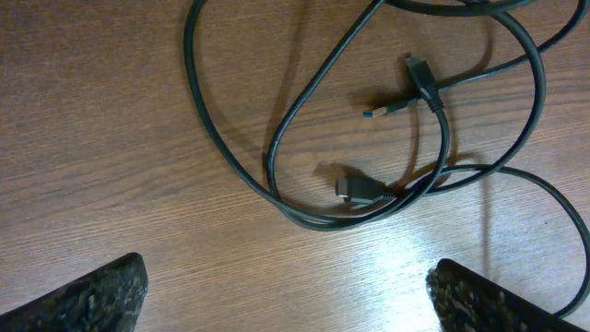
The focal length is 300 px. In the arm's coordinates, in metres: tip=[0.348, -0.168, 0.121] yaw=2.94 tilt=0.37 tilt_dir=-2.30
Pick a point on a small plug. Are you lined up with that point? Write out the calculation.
Small plug: pixel (361, 190)
Going straight down, the gripper lands at: (261, 189)
Offset right in the image: about 0.073 m
Offset up in the image: about -0.001 m
Image right, in the arm's axes = (cos(yaw), sin(yaw)) = (cos(2.94), sin(2.94)) = (-0.980, 0.200)
Image up, in the arm's axes = (-sin(yaw), cos(yaw)) = (-0.200, -0.980)
Move = offset right * image right + offset up * image up = 0.073 * (-0.980, 0.200) + (-0.001) * (-0.200, -0.980) = (-0.071, 0.016) m
Target = tip + move = (0.348, -0.168) + (-0.071, 0.016) = (0.277, -0.152) m
Length of the move = sqrt((-0.071)^2 + 0.016^2) = 0.073 m
Lined up (within 0.02 m)? 0.073 >= 0.02, so no
